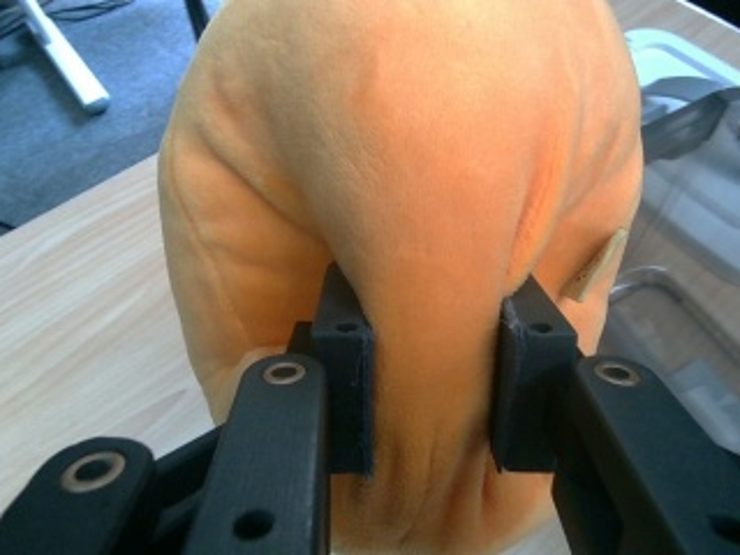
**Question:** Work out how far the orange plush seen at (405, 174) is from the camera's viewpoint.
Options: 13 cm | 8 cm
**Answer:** 8 cm

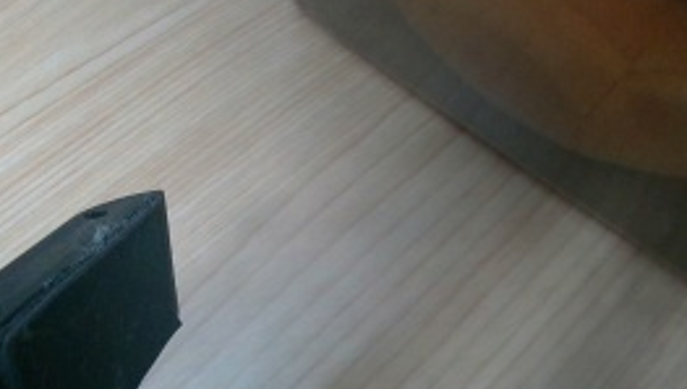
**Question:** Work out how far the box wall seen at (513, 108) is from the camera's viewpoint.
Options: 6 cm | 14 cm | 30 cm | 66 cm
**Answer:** 14 cm

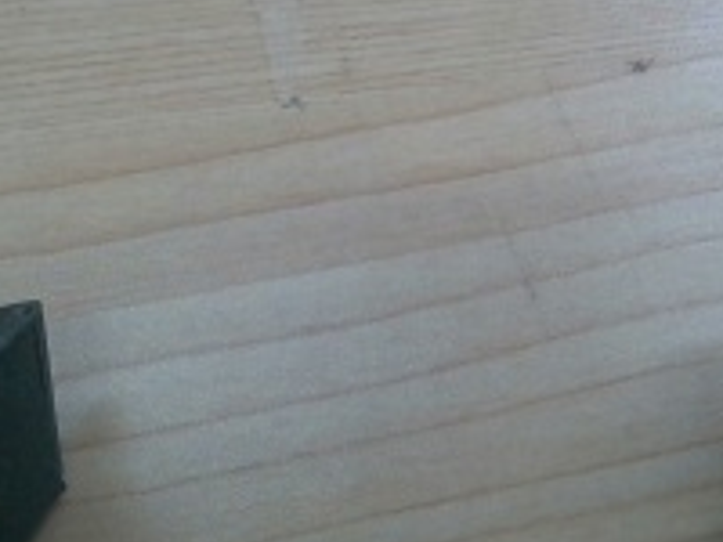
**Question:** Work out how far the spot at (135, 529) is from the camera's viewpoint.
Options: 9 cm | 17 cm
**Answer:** 9 cm

